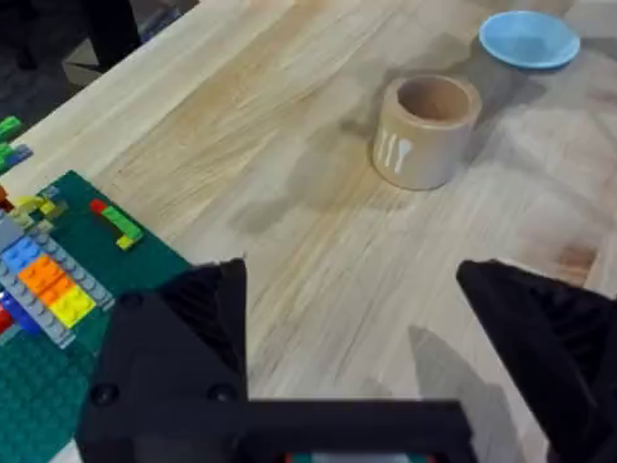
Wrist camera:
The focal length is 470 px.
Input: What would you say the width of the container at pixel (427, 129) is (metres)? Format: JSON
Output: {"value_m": 0.06}
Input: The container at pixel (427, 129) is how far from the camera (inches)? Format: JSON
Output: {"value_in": 11}
